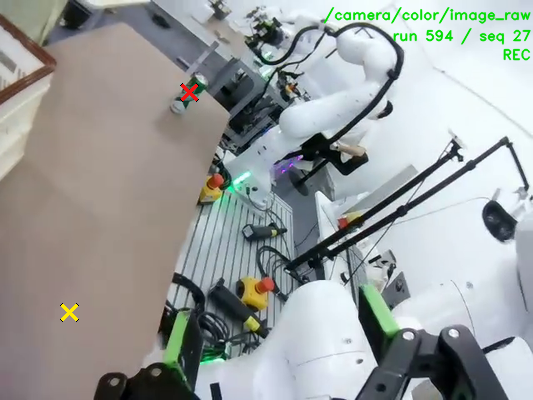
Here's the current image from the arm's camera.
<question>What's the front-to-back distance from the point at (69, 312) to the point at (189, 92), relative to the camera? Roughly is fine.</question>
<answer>22 inches.</answer>
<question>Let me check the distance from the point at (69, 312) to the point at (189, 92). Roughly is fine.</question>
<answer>30 inches.</answer>
